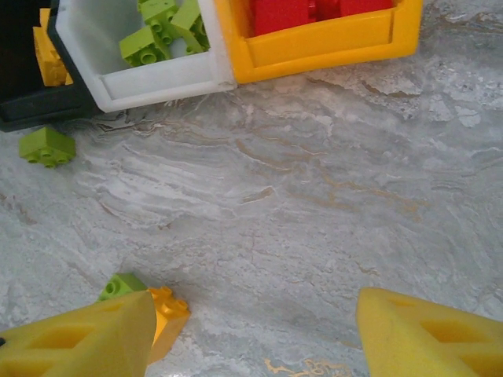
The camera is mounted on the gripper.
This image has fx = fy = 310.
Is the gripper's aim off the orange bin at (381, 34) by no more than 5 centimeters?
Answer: No
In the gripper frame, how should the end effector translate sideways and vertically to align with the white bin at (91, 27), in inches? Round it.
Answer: Left: 5 inches, up: 3 inches
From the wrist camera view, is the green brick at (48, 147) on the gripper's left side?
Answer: Yes
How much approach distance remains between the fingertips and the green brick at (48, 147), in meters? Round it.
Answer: 0.19 meters
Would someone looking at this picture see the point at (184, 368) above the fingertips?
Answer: No
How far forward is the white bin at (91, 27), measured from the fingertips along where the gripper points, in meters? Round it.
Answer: 0.20 meters
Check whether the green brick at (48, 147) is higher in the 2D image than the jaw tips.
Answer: Yes
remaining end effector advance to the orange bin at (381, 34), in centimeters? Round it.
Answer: 14 centimeters
